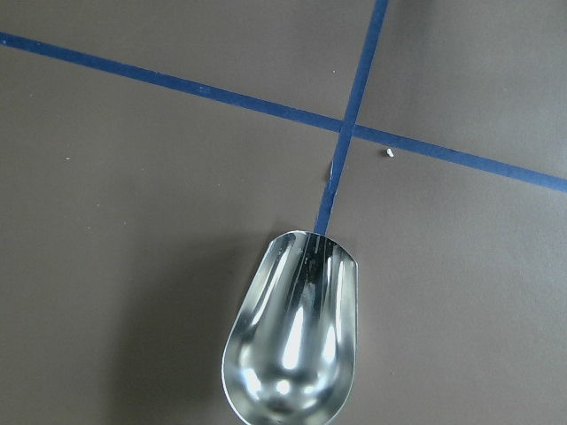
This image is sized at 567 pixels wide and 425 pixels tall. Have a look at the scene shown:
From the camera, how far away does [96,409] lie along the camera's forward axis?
0.34 meters

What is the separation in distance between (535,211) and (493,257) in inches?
2.02

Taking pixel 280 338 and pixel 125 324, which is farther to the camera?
pixel 125 324

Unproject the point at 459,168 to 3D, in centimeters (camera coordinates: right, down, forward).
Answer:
(14.4, -3.5, 33.8)

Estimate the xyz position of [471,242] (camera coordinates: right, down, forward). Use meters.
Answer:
(0.155, 0.026, 0.340)

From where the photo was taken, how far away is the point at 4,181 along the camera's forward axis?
0.34 m

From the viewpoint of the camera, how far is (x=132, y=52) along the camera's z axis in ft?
1.09

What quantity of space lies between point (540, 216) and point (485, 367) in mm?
135

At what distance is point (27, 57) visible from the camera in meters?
0.33

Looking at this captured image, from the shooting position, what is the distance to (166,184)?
13.24 inches

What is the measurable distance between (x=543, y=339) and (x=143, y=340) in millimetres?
335

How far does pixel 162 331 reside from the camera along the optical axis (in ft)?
1.11

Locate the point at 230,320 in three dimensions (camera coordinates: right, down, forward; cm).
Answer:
(-4.5, 9.0, 34.0)

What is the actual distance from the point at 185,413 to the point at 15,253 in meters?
0.19

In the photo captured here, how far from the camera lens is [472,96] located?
33.6 cm

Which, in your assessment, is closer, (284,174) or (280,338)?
(280,338)

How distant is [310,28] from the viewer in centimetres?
33.4

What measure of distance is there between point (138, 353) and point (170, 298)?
0.174ft

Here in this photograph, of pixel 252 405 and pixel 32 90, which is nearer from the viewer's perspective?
pixel 252 405

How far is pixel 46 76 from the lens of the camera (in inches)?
13.11

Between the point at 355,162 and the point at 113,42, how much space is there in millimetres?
220
